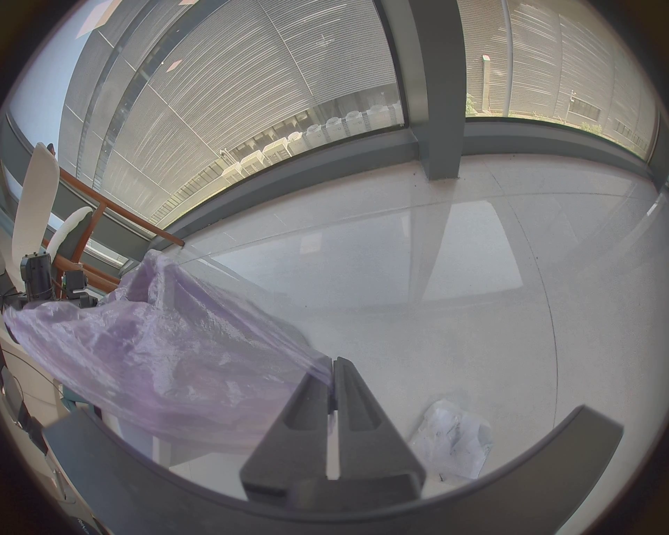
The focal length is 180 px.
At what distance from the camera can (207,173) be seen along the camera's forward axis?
498 millimetres

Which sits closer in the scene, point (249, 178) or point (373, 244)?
point (373, 244)

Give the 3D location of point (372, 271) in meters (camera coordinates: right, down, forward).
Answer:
(0.064, 0.006, 0.302)

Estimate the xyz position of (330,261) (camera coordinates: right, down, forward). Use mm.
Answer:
(-8, -13, 340)

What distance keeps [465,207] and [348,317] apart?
11.44 inches

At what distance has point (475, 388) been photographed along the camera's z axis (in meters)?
0.178

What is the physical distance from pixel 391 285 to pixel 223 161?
0.600 metres

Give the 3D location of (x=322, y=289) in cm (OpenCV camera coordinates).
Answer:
(-2.2, 3.8, 32.3)

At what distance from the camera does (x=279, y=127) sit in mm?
384

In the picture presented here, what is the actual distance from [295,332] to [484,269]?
333 mm

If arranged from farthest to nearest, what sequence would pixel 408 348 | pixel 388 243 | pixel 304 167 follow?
pixel 304 167
pixel 388 243
pixel 408 348

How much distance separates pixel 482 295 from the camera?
0.725ft

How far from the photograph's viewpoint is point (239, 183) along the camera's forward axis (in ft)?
1.717

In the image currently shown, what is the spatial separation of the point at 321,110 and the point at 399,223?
12.96 inches

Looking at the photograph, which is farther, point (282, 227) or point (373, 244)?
point (282, 227)

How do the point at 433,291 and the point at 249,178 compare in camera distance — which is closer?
the point at 433,291

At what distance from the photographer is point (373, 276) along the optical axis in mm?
298

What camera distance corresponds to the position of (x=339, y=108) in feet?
1.110

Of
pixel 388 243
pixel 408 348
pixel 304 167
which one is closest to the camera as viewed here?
pixel 408 348

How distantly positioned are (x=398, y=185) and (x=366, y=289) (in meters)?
0.234

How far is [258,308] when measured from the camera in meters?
0.365

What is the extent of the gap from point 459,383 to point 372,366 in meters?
0.126

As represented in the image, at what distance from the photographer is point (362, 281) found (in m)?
0.301
